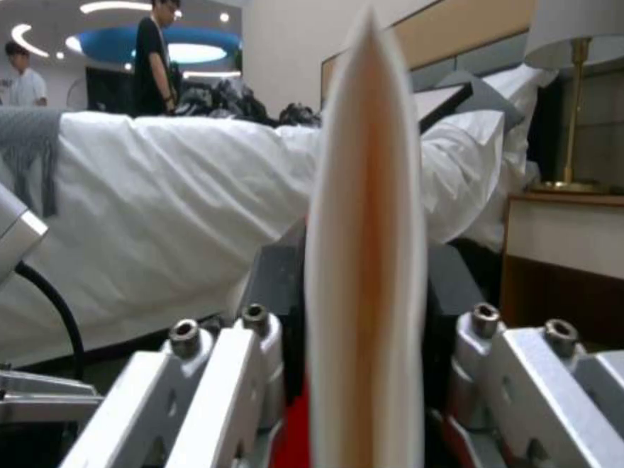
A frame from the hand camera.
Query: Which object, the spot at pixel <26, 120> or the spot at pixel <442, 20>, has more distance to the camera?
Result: spot at pixel <442, 20>
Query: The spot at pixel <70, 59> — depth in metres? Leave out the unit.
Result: 4.79
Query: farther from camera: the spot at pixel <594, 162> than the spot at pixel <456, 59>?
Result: No.
